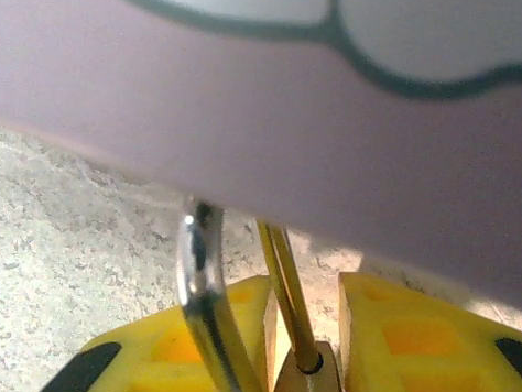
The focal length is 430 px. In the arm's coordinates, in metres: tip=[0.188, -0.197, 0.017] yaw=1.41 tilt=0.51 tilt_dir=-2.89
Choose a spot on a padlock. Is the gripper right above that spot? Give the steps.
Padlock: pixel (309, 379)
Where the gripper would land: (303, 297)
Error right in the picture: about 0.003 m
Error up in the picture: about -0.013 m
Picture right, in the arm's axes = (cos(yaw), sin(yaw)) = (cos(1.41), sin(1.41)) = (0.160, 0.987)
Picture up, in the arm's axes = (-sin(yaw), cos(yaw)) = (-0.987, 0.160)
Move = error right * picture right + error up * picture up = 0.003 * (0.160, 0.987) + (-0.013) * (-0.987, 0.160) = (0.013, 0.001) m
Goal = tip + move = (0.188, -0.197) + (0.013, 0.001) = (0.201, -0.196) m
Length of the move = sqrt(0.013^2 + 0.001^2) = 0.013 m
Lined up (within 0.02 m)? 0.013 < 0.02, so yes
